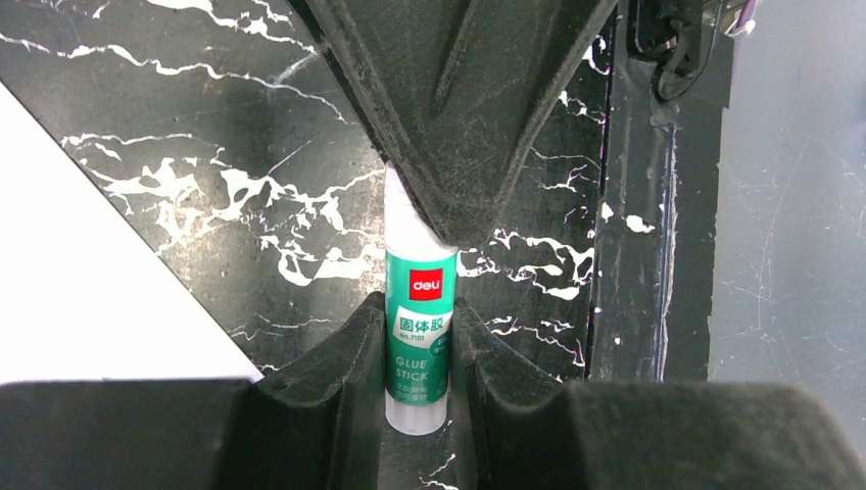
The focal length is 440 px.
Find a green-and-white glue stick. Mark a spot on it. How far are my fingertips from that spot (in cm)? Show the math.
Where the fingertips would meet: at (417, 301), depth ≈ 14.9 cm
Green-and-white glue stick: at (419, 257), depth ≈ 10.9 cm
Ahead = object depth − fingertip depth = 10.9 − 14.9 = -4.0 cm
Right of the fingertips ≈ 0.1 cm
Down from the fingertips ≈ -1.6 cm
Distance = √(ahead² + right² + down²) = √((-4.0)² + 0.1² + (-1.6)²) = 4.3 cm
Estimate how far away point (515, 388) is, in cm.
7.3
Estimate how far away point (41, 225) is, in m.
0.203
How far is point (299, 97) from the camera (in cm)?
24.9
